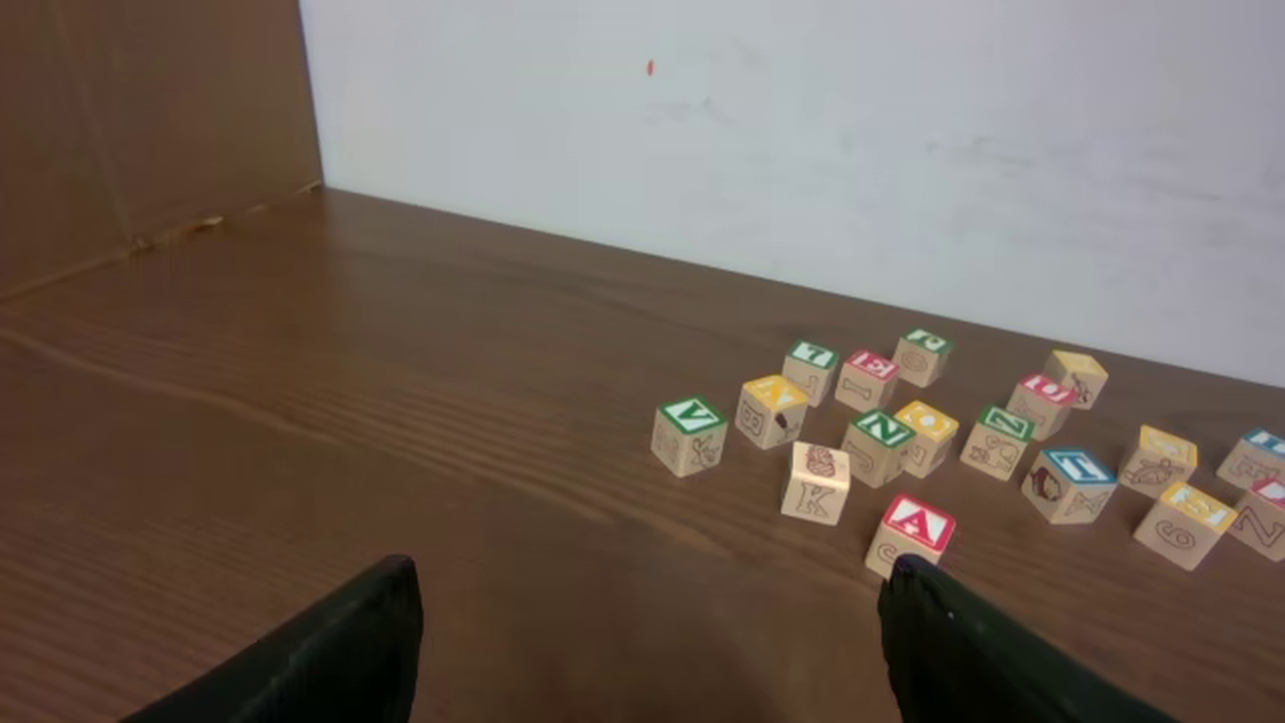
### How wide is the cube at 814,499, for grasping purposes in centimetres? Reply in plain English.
It measures about 3.0 cm.

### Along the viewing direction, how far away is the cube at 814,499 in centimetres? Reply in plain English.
33.7 cm, roughly.

